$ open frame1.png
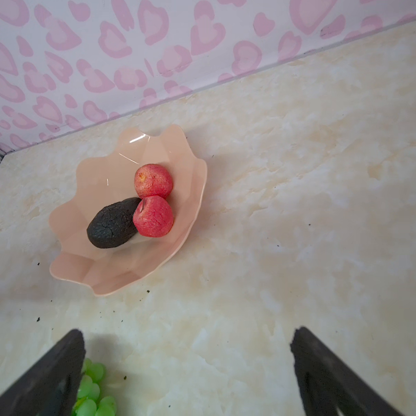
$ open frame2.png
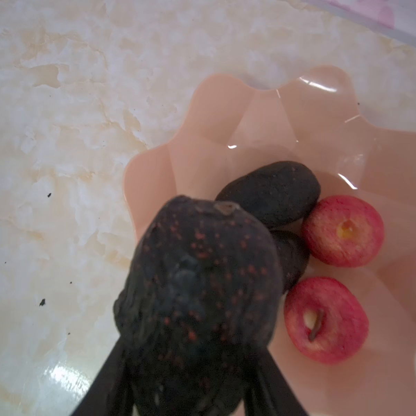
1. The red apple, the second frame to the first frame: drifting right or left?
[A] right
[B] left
[B] left
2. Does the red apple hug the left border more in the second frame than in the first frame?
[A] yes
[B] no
[B] no
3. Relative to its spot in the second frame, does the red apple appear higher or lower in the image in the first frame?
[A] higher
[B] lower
[A] higher
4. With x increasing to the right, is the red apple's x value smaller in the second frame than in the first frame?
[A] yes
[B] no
[B] no
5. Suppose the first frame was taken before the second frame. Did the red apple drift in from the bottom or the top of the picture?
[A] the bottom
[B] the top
[B] the top
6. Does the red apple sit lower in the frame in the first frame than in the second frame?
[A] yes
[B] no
[B] no
